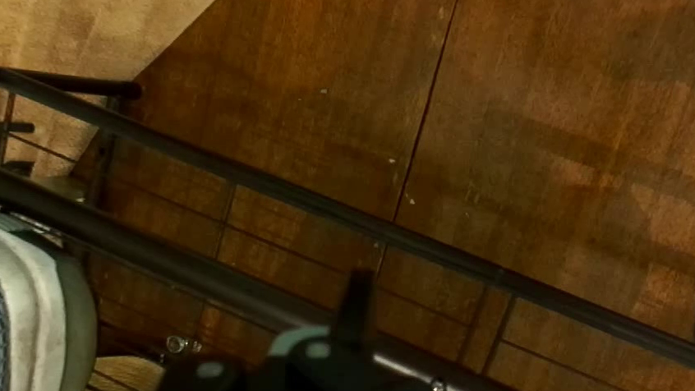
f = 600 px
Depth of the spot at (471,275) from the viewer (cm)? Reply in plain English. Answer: Relative to the camera, the spot at (471,275) sits at a depth of 36.9 cm.
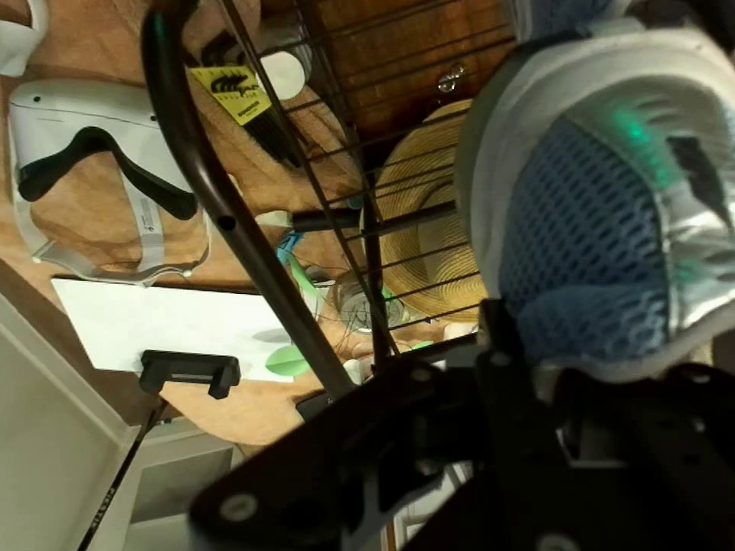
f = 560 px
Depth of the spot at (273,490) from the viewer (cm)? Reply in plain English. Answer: Relative to the camera, the spot at (273,490) sits at a depth of 8.8 cm.
